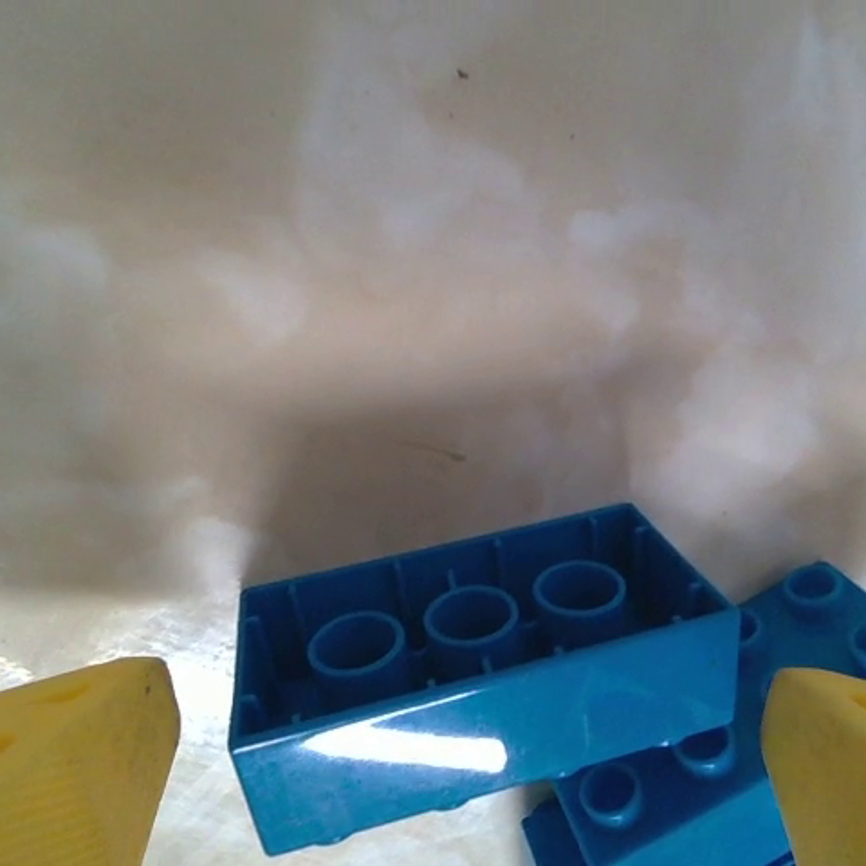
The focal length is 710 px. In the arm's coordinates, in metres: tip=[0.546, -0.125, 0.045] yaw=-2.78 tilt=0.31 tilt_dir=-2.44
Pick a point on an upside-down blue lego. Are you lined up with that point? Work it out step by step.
Upside-down blue lego: at (479, 695)
Spot straight below the gripper: (472, 698)
Offset right in the picture ≈ -0.002 m
Offset up in the picture ≈ 0.007 m
Picture right, in the arm's axes = (cos(yaw), sin(yaw)) = (cos(-2.78), sin(-2.78)) = (-0.935, -0.354)
Picture up, in the arm's axes = (-sin(yaw), cos(yaw)) = (0.354, -0.935)
Move = offset right × picture right + offset up × picture up = -0.002 × (-0.935, -0.354) + 0.007 × (0.354, -0.935) = (0.004, -0.006) m
Goal = tip + move = (0.546, -0.125) + (0.004, -0.006) = (0.550, -0.131) m
Length of the move = √(0.004² + (-0.006)²) = 0.007 m
Lined up (within 0.02 m)? 0.007 < 0.02, so yes
